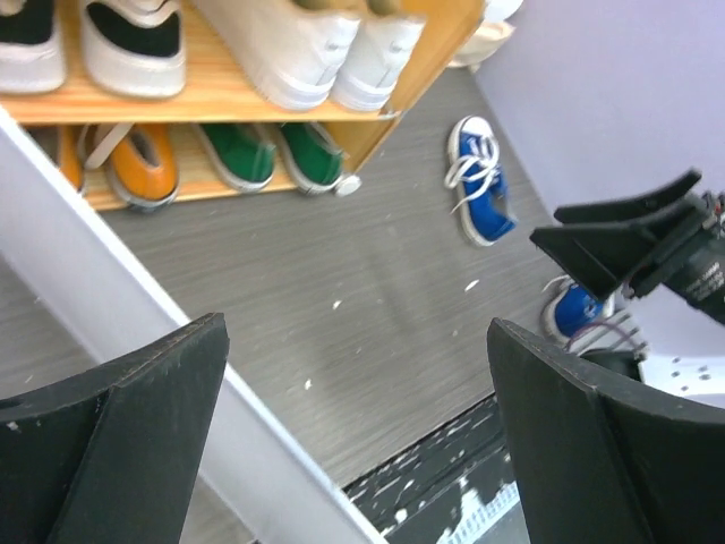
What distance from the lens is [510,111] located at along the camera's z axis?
0.921m

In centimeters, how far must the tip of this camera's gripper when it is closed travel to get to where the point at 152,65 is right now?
30.7

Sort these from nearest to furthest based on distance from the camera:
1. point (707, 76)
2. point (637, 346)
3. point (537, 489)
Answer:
point (537, 489) < point (707, 76) < point (637, 346)

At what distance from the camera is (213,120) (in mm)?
397

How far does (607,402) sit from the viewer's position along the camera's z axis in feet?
0.260

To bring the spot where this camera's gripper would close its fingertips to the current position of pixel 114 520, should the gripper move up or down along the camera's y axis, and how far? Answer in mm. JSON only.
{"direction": "down", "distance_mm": 29}

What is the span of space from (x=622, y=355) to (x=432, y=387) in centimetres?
24.2

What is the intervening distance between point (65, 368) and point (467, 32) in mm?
473

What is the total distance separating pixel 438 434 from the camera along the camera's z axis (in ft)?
1.831

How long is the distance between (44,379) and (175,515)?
1.211ft

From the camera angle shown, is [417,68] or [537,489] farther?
[417,68]

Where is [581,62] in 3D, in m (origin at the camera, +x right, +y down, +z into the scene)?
(0.396, -0.381, 0.795)

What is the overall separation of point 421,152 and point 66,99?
1.726 feet

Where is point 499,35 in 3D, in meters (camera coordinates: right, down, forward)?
(0.260, -0.453, 0.838)

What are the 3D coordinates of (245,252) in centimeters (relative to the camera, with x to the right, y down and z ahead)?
(-13.9, -2.5, 52.5)

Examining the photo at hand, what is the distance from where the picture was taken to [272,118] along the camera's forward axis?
1.392 feet

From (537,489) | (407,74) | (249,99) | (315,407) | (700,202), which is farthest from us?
(315,407)

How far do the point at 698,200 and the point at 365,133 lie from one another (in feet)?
1.170

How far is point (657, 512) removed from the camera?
69 millimetres

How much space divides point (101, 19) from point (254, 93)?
139 millimetres

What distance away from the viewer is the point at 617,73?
755 millimetres

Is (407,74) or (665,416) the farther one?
(407,74)

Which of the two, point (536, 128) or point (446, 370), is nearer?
point (446, 370)

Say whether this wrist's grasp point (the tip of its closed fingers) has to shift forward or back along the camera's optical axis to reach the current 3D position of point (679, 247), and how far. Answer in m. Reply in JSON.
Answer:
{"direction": "forward", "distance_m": 0.169}

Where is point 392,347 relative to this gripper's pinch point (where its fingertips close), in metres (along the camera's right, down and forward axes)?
(0.041, 0.078, 0.424)

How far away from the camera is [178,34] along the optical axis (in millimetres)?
350

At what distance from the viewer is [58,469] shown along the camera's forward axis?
0.065m
